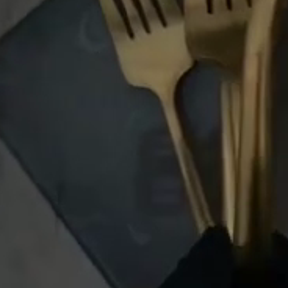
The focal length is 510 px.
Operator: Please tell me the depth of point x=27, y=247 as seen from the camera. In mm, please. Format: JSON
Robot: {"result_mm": 188}
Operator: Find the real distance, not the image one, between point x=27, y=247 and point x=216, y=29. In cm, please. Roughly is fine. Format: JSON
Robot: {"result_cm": 10}
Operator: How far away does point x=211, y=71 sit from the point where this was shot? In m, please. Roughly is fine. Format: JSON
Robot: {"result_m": 0.16}
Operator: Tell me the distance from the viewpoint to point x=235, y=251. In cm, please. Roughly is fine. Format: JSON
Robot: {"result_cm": 9}
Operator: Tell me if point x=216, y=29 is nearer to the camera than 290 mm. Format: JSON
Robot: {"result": true}
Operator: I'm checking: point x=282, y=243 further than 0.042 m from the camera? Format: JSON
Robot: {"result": true}
